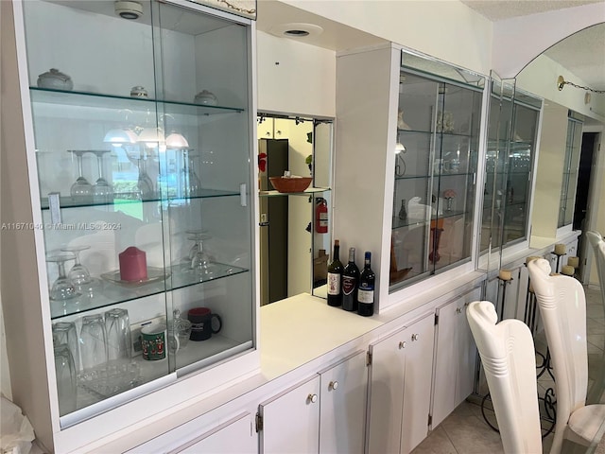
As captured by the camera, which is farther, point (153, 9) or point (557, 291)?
point (557, 291)

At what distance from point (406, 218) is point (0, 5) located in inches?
81.8

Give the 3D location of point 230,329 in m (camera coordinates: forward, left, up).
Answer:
(1.66, 0.28, -0.40)

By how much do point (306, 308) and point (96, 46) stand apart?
1.50 metres

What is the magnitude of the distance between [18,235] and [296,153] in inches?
59.6

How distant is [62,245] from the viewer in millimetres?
1303

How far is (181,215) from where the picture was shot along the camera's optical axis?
1.65 m

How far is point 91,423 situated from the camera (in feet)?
3.85

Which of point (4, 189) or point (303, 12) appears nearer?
point (4, 189)

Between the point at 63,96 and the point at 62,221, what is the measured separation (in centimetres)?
36

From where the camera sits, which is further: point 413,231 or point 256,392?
point 413,231

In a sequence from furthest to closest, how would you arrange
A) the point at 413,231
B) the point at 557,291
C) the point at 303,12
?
the point at 413,231 → the point at 557,291 → the point at 303,12

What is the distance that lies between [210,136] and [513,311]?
8.79ft

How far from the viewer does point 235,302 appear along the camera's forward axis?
1.68 m

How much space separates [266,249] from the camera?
2707 millimetres

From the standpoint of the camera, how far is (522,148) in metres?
3.20

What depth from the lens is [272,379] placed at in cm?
156

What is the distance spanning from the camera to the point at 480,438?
8.80ft

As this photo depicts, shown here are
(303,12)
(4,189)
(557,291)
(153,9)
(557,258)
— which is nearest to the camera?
(4,189)

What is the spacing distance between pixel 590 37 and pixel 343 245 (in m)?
2.06

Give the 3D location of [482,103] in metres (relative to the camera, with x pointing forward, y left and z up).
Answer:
(2.87, -1.20, 0.82)

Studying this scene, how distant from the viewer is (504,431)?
1382mm

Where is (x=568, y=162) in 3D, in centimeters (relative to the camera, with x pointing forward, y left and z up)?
(311, -192, 47)
